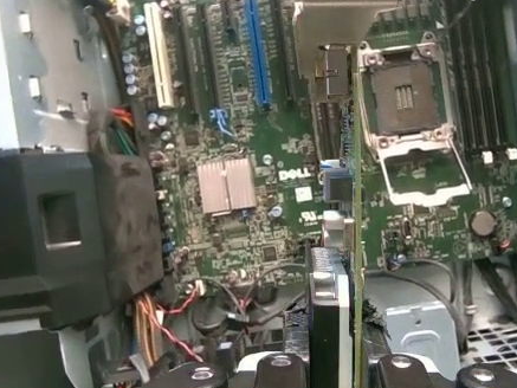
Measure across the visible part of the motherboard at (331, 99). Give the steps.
Real span ≈ 30.1 cm
Opposite edges: (147, 127), (505, 73)
Span in the image = √((505 − 147)² + (127 − 73)²) = 362 px
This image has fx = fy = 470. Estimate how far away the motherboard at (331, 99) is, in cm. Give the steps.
Depth = focal length × real span ÷ span in the image = 470 × 30.1 ÷ 362 = 39.1 cm
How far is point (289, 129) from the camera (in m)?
0.393
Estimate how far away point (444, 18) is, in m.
0.388
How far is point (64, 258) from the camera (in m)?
0.263
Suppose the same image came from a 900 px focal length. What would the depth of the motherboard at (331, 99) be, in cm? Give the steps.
Depth = focal length × real span ÷ span in the image = 900 × 30.1 ÷ 362 = 74.8 cm
